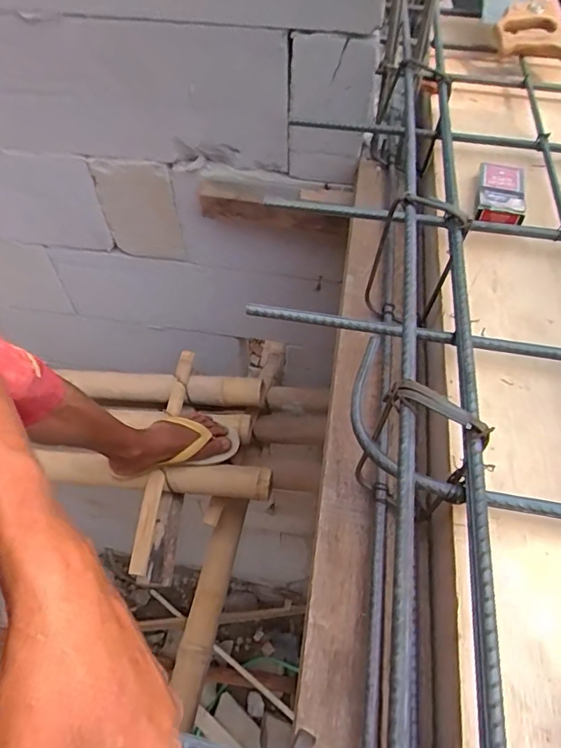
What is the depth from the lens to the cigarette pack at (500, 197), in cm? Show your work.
Opposite edges: (500, 164), (500, 223)
Physical size across the line of sight ≈ 6.6 cm
Apparent size = 223 − 164 = 59 px
Focal length ≈ 510 px
Distance from the camera = focal length × physical size / apparent size = 510 × 6.6 / 59 = 57.1 cm
